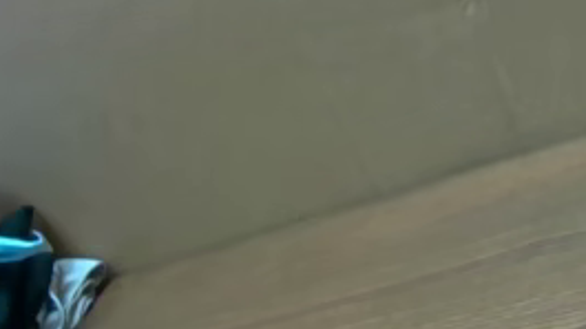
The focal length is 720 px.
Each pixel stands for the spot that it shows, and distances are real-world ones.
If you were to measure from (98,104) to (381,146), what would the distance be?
0.273 meters

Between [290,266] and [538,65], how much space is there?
27.9 cm

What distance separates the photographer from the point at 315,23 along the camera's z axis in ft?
2.064

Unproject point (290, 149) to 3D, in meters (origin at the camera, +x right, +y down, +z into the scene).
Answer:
(0.001, -0.014, 0.694)

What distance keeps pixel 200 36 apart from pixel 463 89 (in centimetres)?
23.6

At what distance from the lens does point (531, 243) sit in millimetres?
479

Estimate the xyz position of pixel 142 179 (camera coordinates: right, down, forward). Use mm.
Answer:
(-143, 17, 764)

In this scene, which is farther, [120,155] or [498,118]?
[120,155]

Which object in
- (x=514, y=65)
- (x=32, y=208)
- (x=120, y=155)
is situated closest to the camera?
(x=514, y=65)

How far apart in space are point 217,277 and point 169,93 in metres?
0.177

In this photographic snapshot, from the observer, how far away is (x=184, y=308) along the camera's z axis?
0.678 m

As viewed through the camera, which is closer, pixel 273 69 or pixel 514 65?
pixel 514 65

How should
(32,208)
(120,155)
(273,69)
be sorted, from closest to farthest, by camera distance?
(273,69)
(120,155)
(32,208)

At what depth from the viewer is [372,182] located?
2.238ft

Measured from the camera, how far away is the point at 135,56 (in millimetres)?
698

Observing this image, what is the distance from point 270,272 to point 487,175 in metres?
0.212

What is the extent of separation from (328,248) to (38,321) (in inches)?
11.42

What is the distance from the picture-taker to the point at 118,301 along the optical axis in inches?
30.68

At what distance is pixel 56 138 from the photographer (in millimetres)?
770

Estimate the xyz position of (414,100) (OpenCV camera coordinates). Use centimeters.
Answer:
(10.9, -5.7, 63.4)

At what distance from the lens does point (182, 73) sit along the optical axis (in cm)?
69.1

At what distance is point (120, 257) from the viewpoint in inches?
32.40

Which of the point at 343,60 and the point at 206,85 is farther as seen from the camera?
the point at 206,85
